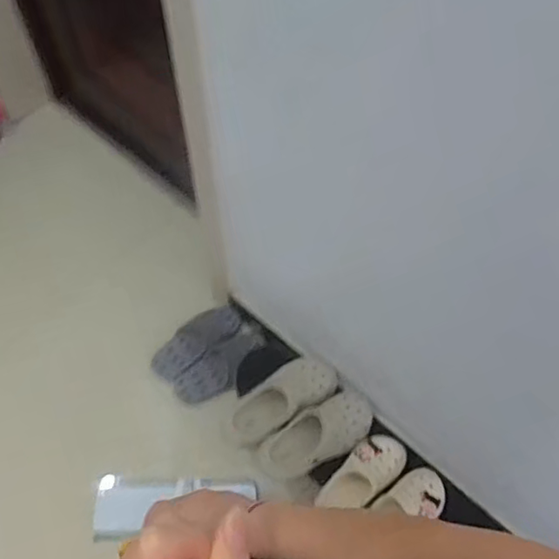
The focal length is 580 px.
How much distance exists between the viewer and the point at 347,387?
130.8cm

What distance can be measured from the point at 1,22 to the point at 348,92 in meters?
1.250

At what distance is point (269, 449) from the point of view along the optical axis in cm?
126.0

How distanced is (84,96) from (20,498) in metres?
1.130

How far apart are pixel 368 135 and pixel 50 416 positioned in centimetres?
112.7

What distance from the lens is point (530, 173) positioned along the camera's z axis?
583 mm

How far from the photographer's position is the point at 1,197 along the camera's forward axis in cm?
172.4

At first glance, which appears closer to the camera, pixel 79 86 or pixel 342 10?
pixel 342 10

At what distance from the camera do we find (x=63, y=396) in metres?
1.495

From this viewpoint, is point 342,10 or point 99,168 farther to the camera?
point 99,168

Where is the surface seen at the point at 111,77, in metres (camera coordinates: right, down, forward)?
(-0.462, -0.556, 1.609)

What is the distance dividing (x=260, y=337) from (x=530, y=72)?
102.2 cm

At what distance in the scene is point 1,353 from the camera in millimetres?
1584

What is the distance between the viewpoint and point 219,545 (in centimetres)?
27.4

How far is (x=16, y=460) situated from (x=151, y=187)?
0.824m

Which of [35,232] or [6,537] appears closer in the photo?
[6,537]

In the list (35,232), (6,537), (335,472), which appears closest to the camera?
(335,472)

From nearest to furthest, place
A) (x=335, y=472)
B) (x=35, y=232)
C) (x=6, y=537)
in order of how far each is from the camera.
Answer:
(x=335, y=472) → (x=6, y=537) → (x=35, y=232)

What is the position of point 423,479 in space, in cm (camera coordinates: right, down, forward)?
(29.4, 40.8, 119.1)

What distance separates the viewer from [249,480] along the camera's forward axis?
51.01 inches

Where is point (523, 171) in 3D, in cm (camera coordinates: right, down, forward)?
(24.6, -10.8, 58.9)

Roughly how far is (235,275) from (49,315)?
2.108 ft

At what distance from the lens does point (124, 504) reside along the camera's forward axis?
1.287m
